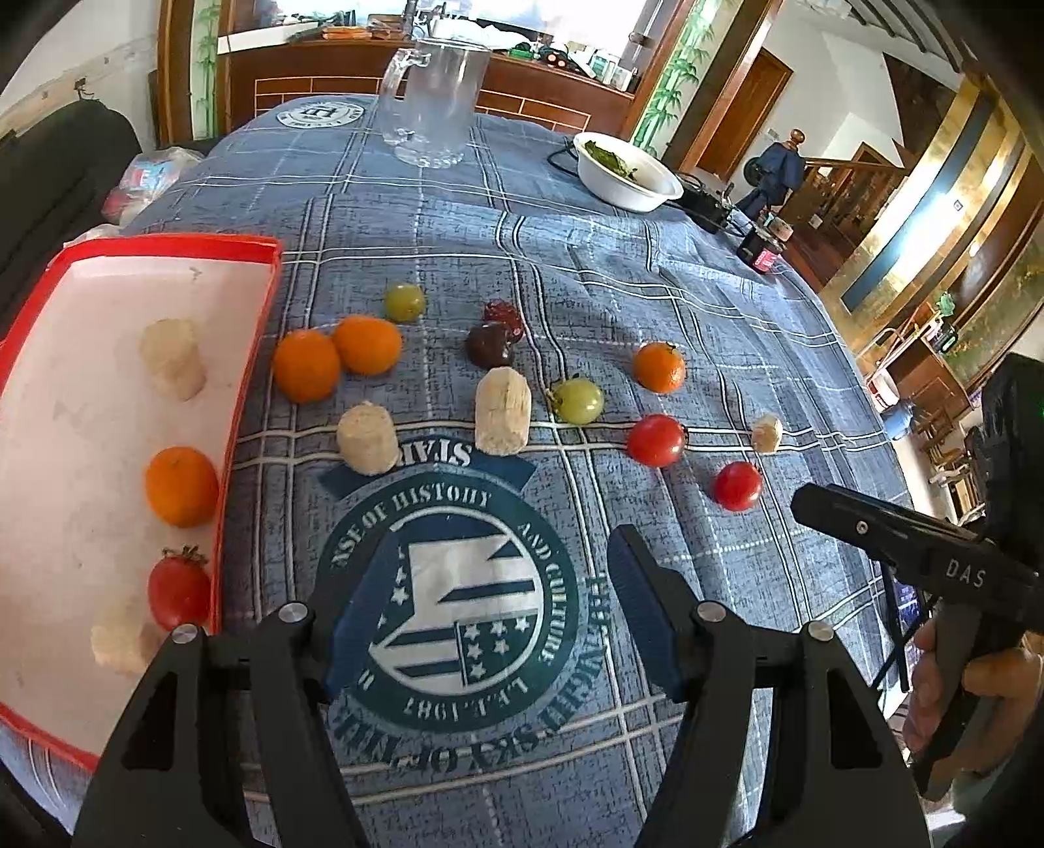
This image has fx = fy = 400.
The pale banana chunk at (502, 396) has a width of 3 cm.
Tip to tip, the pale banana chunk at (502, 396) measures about 4 cm.
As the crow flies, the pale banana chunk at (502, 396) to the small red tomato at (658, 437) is 9 cm.
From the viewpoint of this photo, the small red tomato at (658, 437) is 21 cm away.
